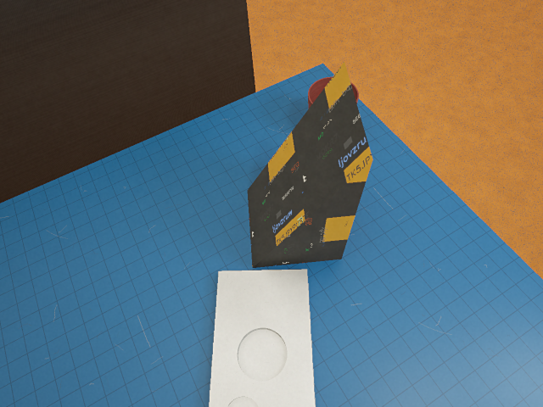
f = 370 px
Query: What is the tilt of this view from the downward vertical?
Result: 31°
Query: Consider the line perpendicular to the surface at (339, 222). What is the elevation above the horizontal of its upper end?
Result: 0°
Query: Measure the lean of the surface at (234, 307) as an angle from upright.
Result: 90°
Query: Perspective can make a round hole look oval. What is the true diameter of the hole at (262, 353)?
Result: 5cm
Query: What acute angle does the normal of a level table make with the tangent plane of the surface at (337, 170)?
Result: 29°
